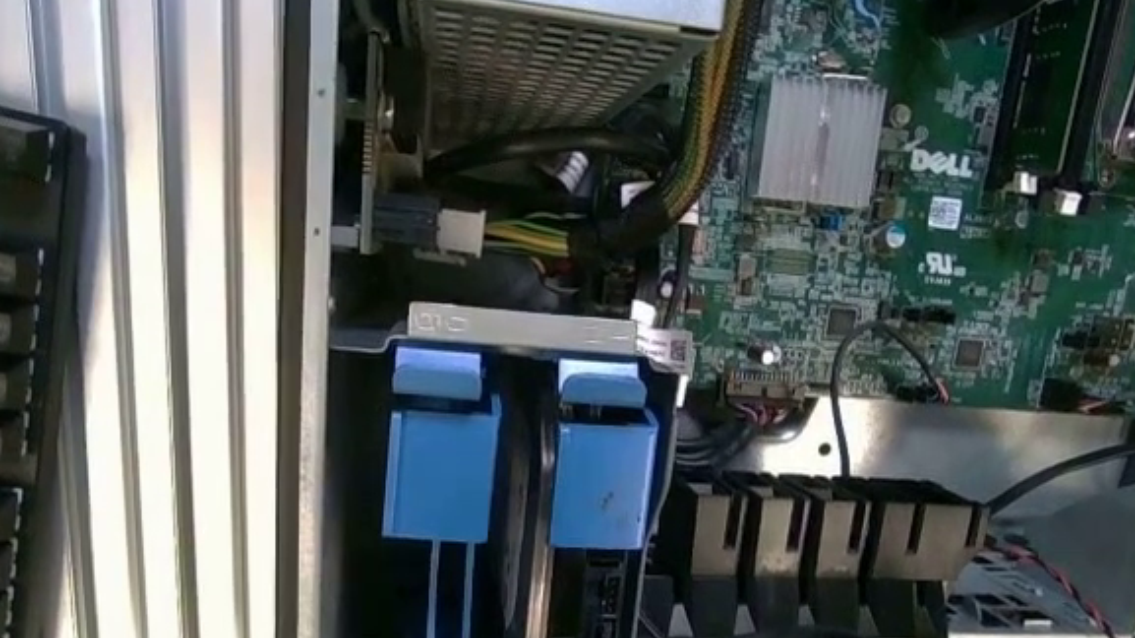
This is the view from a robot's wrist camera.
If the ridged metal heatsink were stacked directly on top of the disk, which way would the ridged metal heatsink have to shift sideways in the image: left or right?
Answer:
left
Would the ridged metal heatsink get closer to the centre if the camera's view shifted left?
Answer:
no
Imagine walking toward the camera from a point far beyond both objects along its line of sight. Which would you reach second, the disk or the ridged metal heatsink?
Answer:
the disk
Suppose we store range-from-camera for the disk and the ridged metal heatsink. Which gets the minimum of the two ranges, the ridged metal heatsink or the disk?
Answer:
the disk
